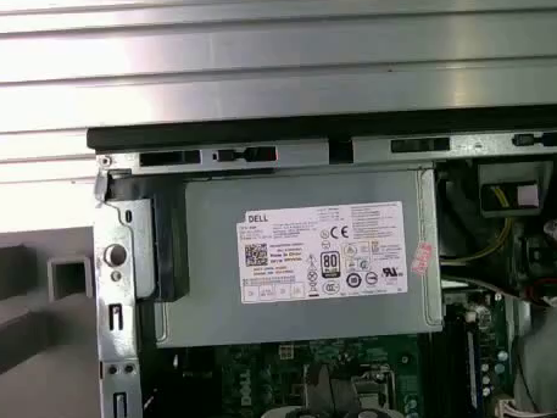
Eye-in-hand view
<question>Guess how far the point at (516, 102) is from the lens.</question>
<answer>Its depth is about 37.6 cm.</answer>
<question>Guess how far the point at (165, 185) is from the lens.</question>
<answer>Its depth is about 21.9 cm.</answer>
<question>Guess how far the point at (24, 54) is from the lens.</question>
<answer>Its depth is about 38.6 cm.</answer>
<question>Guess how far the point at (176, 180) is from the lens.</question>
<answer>Its depth is about 22.1 cm.</answer>
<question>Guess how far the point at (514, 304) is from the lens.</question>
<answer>Its depth is about 37.0 cm.</answer>
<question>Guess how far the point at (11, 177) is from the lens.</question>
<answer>Its depth is about 38.7 cm.</answer>
